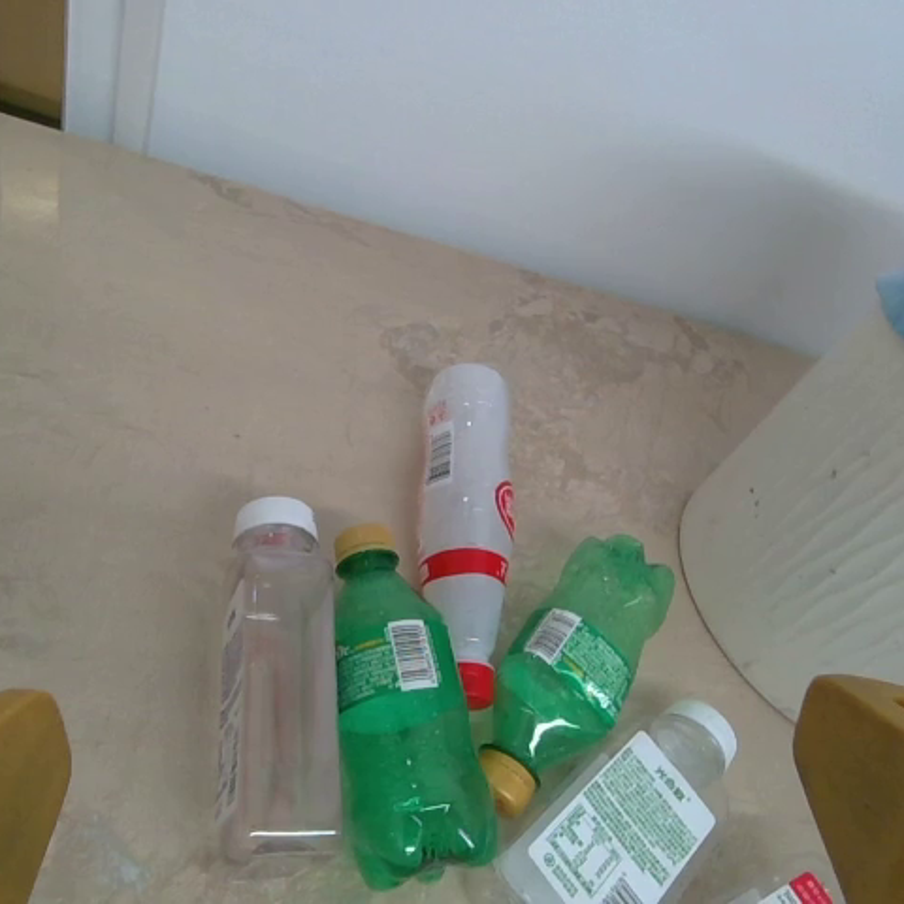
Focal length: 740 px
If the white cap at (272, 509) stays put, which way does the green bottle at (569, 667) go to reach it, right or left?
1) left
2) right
1
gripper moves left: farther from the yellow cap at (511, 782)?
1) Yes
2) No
1
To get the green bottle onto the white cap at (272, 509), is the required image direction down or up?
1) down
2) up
2
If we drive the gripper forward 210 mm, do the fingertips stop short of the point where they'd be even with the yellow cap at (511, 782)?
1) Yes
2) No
2
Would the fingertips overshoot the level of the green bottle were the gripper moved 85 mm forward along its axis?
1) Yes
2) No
2
